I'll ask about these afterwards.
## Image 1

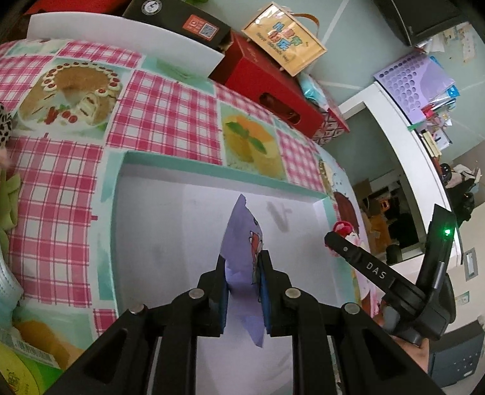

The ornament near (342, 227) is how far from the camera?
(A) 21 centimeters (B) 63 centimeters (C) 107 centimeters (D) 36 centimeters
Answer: A
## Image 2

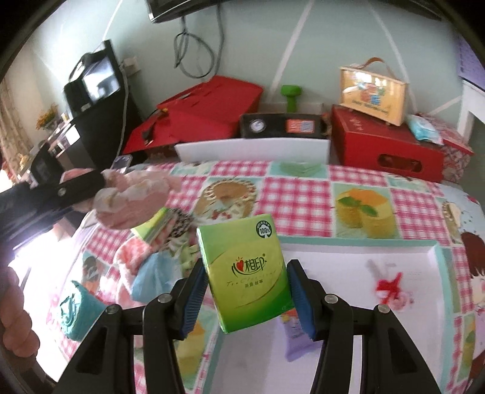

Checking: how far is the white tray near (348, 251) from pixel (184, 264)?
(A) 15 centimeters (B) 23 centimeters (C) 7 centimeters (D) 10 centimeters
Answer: B
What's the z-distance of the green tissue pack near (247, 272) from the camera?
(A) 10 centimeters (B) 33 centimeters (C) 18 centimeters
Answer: A
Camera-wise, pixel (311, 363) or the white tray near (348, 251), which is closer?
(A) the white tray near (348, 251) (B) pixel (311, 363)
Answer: B
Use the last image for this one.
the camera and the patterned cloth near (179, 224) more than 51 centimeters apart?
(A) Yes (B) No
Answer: B
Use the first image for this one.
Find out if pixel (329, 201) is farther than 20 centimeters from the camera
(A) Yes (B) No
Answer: A
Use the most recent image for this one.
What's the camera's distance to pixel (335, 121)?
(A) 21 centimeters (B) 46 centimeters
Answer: B
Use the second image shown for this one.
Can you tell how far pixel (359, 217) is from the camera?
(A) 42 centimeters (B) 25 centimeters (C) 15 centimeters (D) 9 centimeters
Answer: B
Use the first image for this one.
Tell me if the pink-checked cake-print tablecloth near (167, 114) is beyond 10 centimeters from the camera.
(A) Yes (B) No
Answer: A
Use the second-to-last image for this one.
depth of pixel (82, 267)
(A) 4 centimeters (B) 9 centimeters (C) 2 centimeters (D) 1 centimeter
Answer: B
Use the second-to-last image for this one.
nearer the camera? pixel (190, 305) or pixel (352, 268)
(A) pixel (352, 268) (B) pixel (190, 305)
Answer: B
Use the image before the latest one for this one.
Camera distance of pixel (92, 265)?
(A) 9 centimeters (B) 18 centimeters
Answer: A
